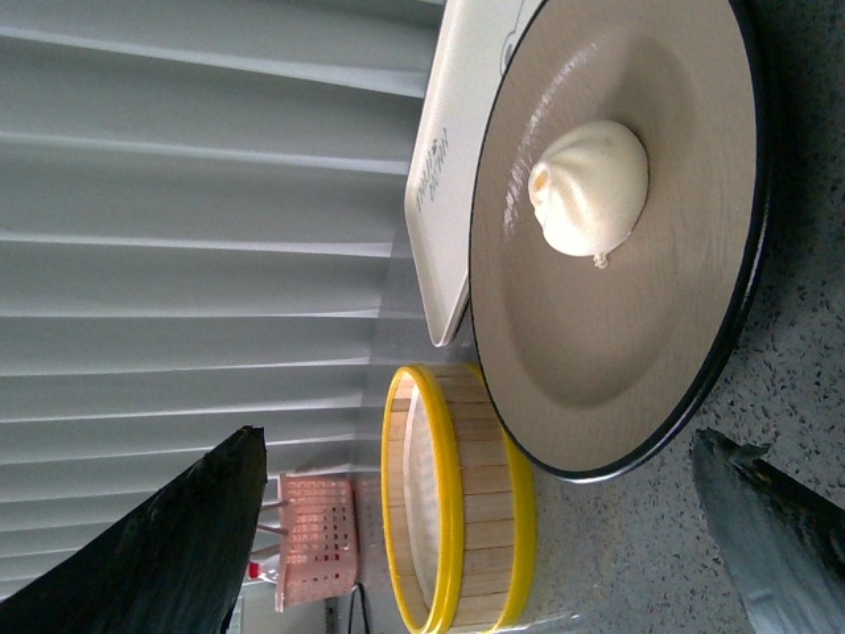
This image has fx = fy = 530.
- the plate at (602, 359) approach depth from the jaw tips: 12 centimeters
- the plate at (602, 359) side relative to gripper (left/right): right
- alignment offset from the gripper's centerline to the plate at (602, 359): right by 7 centimeters; down by 6 centimeters
